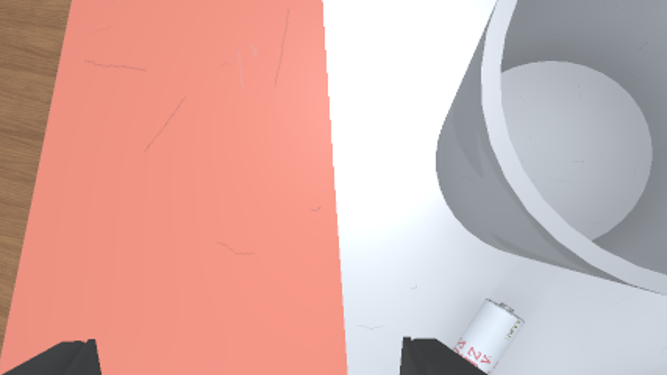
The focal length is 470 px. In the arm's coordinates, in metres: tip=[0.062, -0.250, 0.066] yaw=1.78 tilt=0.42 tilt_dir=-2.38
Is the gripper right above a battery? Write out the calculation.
Battery: at (489, 335)
Going straight down, the gripper lands at: (304, 313)
Error right in the image: about 0.067 m
Error up in the image: about -0.002 m
Image right, in the arm's axes = (cos(yaw), sin(yaw)) = (cos(1.78), sin(1.78)) = (-0.208, 0.978)
Image up, in the arm's axes = (-sin(yaw), cos(yaw)) = (-0.978, -0.208)
Move = error right * image right + error up * image up = 0.067 * (-0.208, 0.978) + (-0.002) * (-0.978, -0.208) = (-0.012, 0.066) m
Goal = tip + move = (0.062, -0.250) + (-0.012, 0.066) = (0.050, -0.184) m
Distance to move = sqrt((-0.012)^2 + 0.066^2) = 0.067 m
Lined up (within 0.02 m)? 0.067 >= 0.02, so no
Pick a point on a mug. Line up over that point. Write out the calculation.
Mug: at (584, 108)
Going straight down, the gripper lands at: (304, 313)
Error right in the image: about 0.100 m
Error up in the image: about 0.075 m
Image right, in the arm's axes = (cos(yaw), sin(yaw)) = (cos(1.78), sin(1.78)) = (-0.208, 0.978)
Image up, in the arm's axes = (-sin(yaw), cos(yaw)) = (-0.978, -0.208)
Move = error right * image right + error up * image up = 0.100 * (-0.208, 0.978) + 0.075 * (-0.978, -0.208) = (-0.094, 0.082) m
Goal = tip + move = (0.062, -0.250) + (-0.094, 0.082) = (-0.032, -0.168) m
Distance to move = sqrt((-0.094)^2 + 0.082^2) = 0.125 m
Lined up already (within 0.02 m)? 0.125 >= 0.02, so no
